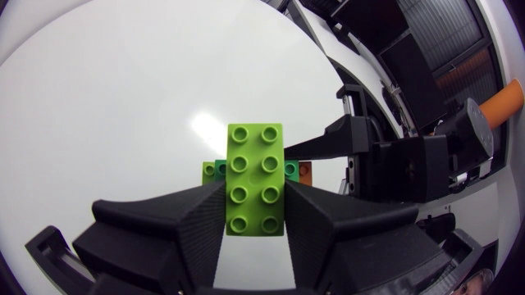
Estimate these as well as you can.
<question>Planning a pinch grasp: is the lime brick @ <254, 178> narrower than the 0.02 meters finger gap?
A. Yes B. No</question>
<answer>B</answer>
<question>How far is the lime brick @ <254, 178> from me, looking through this camera?
A. 0.06 meters B. 0.09 meters C. 0.03 meters</question>
<answer>B</answer>
